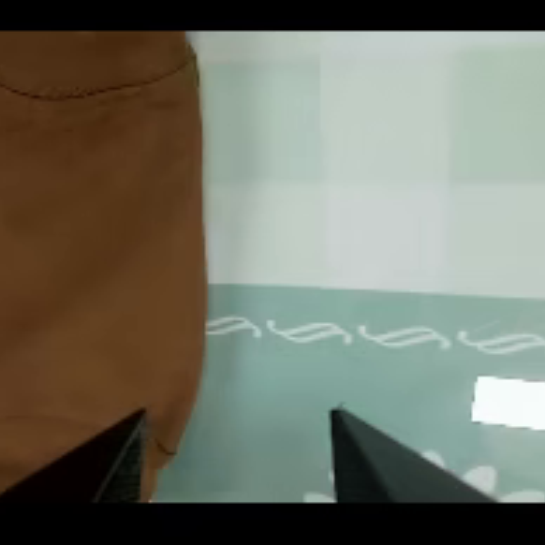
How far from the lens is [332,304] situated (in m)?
0.259

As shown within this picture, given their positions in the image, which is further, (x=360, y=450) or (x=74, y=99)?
(x=74, y=99)

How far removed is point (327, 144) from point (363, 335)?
81mm

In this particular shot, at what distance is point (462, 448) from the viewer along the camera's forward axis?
280 mm

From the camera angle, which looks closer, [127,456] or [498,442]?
[127,456]

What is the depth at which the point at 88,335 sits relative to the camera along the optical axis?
28.0 centimetres

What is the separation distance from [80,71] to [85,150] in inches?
1.11

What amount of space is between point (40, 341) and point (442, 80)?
0.656 ft

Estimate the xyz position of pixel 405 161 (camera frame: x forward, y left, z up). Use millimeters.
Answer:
(226, -46, 38)

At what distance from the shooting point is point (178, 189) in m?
0.243

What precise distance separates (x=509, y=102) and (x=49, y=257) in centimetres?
18.3

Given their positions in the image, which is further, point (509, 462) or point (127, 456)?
point (509, 462)

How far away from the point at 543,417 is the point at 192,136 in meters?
0.179

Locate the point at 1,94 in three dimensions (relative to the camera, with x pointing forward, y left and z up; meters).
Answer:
(0.240, 0.102, 0.067)

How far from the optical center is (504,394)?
26.4 centimetres

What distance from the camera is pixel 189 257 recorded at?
0.258 meters

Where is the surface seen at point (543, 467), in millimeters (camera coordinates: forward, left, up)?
(277, -114, -83)

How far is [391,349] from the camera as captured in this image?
0.868 ft

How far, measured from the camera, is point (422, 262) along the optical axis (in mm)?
244

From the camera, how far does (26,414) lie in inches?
11.86

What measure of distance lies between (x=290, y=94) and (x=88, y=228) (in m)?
0.097
